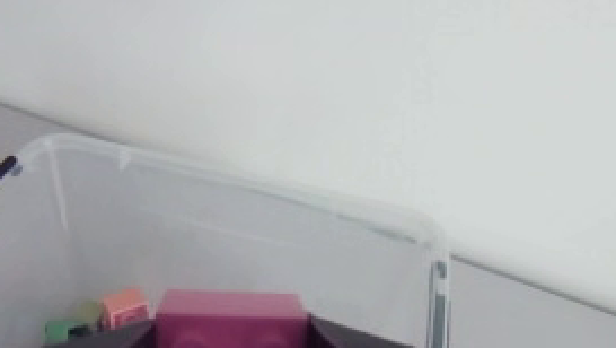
**How far back from the lens is the point at <456, 66> (cm)? Leave out the unit.**
45.1

**Say the depth of the point at <436, 157>. Answer in cm. Leave out the unit.**
50.6

**What distance separates the point at <292, 3> from the camera (cm)? Leave out the unit.**
47.4

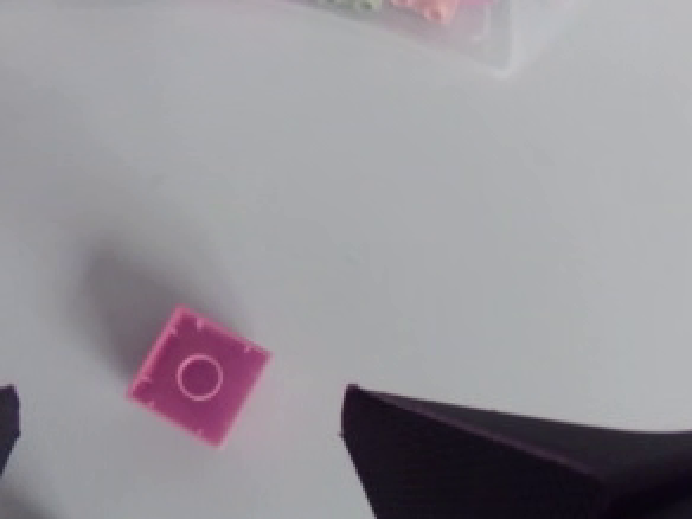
**How far back from the lens is the point at <456, 58> (cm)? Leave out the unit.**
22.5

**Say the depth of the point at <117, 297>. Answer in cm. Leave out the unit.**
16.8

**What distance separates the point at <534, 231> from the camera (cm)? Leave out the unit.**
20.8

